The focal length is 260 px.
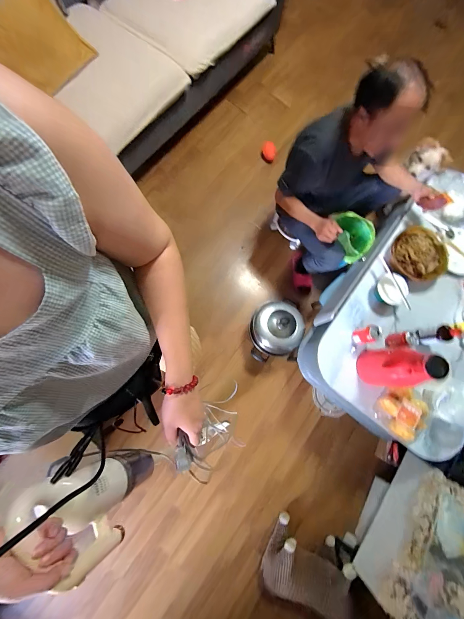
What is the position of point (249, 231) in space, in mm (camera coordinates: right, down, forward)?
(113, -501, 1680)

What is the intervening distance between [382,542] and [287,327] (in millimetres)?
1003

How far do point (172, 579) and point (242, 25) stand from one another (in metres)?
3.183

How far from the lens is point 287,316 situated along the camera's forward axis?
1.320 meters

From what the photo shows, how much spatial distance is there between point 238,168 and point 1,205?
1816mm

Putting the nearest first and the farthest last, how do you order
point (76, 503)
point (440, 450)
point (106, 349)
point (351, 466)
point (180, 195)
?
point (106, 349) → point (76, 503) → point (440, 450) → point (351, 466) → point (180, 195)

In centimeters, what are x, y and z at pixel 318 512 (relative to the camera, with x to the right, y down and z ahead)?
(47.6, 112.5, 145.5)

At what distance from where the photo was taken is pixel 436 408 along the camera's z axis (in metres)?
1.016

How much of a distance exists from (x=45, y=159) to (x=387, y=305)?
4.090ft

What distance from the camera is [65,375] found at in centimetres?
31.7

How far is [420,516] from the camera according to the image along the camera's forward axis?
1.011m

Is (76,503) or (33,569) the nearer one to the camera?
(33,569)

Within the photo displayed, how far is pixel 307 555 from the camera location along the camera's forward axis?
1.309 metres

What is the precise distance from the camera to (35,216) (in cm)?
20.2

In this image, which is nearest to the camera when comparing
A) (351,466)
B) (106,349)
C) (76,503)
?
(106,349)

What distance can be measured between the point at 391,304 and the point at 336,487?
110.1 centimetres

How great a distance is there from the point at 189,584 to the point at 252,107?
117.32 inches

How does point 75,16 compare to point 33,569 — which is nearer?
point 33,569

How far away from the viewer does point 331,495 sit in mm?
1475

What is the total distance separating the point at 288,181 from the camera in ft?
3.719

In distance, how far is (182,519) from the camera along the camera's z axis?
1416mm

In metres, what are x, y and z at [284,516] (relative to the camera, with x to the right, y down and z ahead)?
(0.263, 1.028, 1.307)

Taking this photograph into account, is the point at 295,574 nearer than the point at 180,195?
Yes
